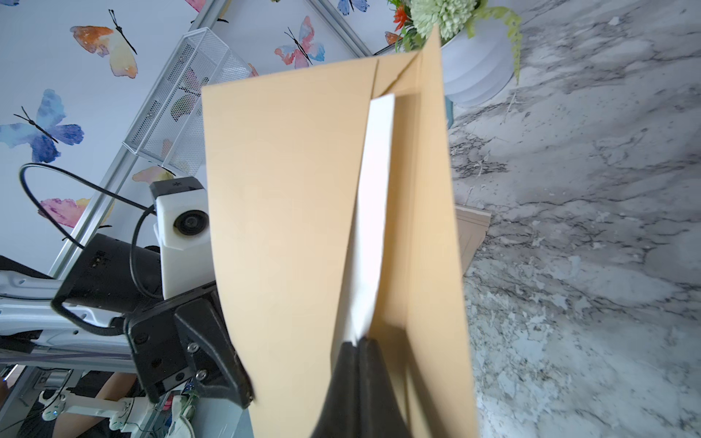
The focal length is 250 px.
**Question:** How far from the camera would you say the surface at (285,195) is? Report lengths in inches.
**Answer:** About 4.1 in.

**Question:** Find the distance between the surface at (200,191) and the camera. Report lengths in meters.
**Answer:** About 0.159 m.

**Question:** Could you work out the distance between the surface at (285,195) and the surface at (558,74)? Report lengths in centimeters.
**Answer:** About 37.1 cm.

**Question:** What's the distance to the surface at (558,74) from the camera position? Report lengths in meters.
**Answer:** About 0.296 m.

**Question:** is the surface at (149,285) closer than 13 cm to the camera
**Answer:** No.

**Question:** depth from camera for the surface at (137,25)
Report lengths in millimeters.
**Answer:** About 546 mm.

